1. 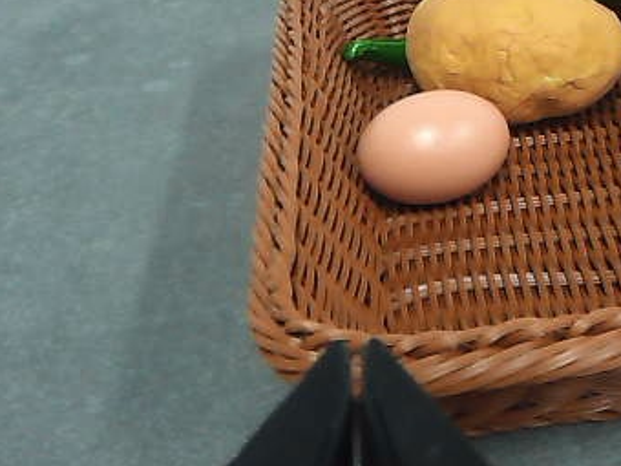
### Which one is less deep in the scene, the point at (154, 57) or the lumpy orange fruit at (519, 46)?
the lumpy orange fruit at (519, 46)

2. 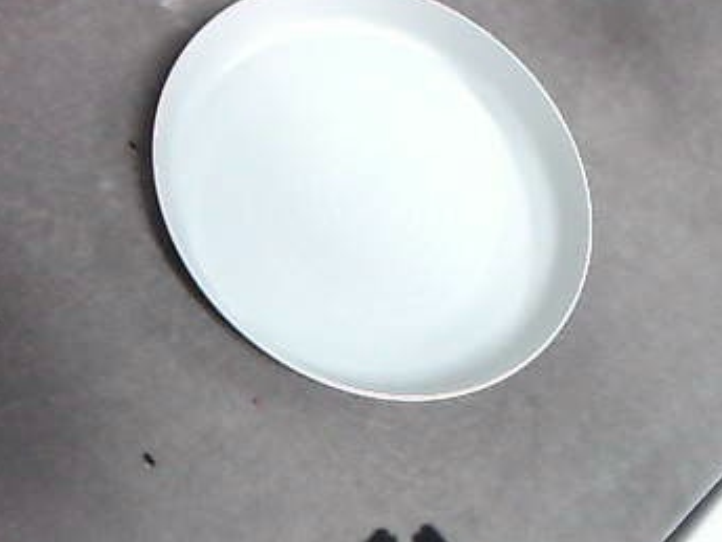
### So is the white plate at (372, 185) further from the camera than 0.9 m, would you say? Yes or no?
no

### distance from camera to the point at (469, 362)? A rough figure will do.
about 0.38 m

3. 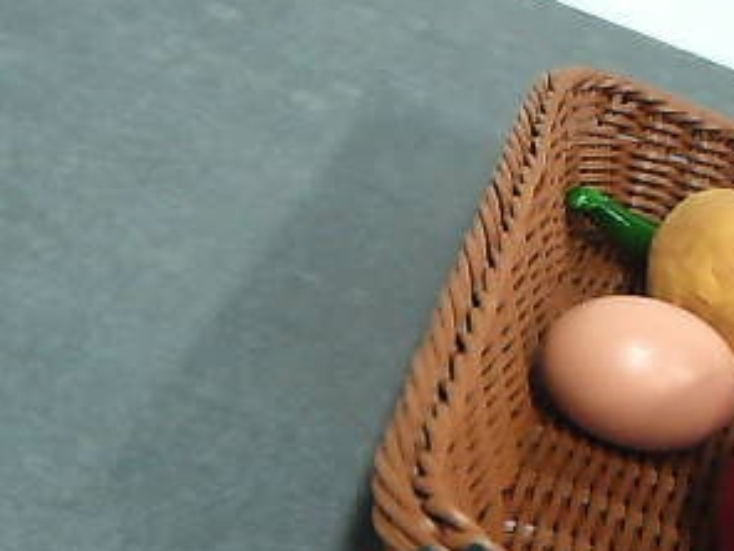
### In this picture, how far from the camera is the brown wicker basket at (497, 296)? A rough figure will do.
about 0.28 m

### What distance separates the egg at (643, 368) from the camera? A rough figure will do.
about 0.31 m

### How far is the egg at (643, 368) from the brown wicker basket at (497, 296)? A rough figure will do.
about 0.05 m

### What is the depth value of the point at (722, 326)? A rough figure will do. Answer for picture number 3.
about 0.34 m

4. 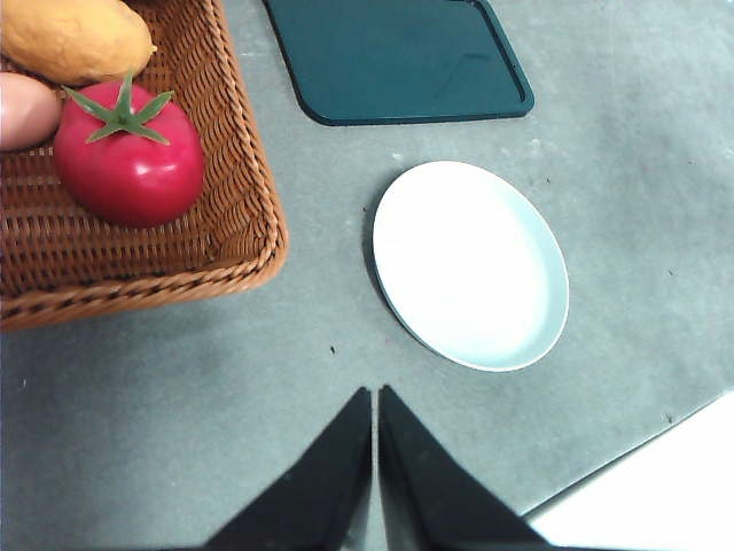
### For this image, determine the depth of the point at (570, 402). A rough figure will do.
about 0.44 m

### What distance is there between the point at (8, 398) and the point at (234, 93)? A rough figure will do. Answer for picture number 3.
about 0.21 m

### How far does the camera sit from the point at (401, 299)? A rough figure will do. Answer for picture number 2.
about 0.39 m

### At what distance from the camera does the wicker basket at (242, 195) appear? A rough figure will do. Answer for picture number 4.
about 0.33 m

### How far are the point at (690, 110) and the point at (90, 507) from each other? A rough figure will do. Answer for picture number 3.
about 0.28 m

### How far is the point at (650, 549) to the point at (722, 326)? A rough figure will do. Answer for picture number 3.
about 0.08 m

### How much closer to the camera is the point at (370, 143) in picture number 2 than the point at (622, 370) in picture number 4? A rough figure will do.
0.07 m

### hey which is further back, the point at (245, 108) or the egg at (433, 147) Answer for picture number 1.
the point at (245, 108)

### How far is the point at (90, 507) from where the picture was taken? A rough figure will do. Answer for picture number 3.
about 0.27 m

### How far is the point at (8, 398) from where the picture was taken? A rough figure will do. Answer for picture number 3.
about 0.29 m

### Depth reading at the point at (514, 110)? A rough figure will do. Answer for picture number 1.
about 0.34 m

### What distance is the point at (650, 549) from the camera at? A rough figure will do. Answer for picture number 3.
about 0.30 m

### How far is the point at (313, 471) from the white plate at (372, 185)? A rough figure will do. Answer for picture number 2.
about 0.12 m

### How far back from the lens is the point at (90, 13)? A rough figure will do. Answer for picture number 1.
about 0.60 m

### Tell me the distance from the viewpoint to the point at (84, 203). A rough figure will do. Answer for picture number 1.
about 0.39 m

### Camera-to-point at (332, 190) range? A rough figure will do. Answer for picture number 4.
about 0.42 m

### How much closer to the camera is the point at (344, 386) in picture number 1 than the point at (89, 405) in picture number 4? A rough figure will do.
0.19 m

